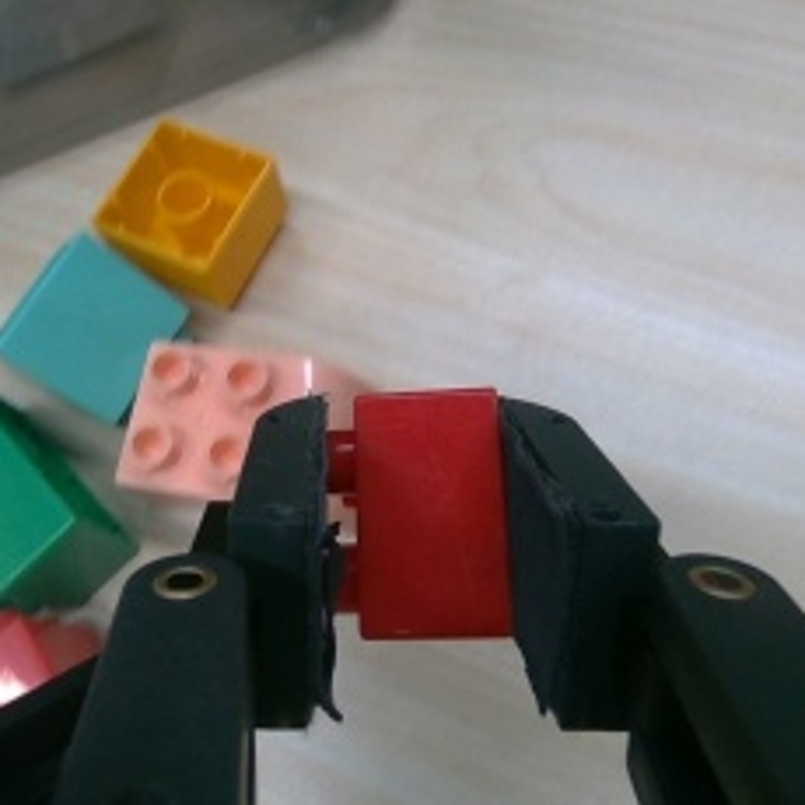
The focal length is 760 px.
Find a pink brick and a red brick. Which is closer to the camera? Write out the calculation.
Pink brick: at (204, 414), depth: about 15.3 cm
Red brick: at (432, 509), depth: about 10.0 cm
Compare the depths: 10.0 < 15.3
Closer: red brick
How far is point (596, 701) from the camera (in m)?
0.08
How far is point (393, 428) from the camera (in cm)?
10.6
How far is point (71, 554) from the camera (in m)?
0.14
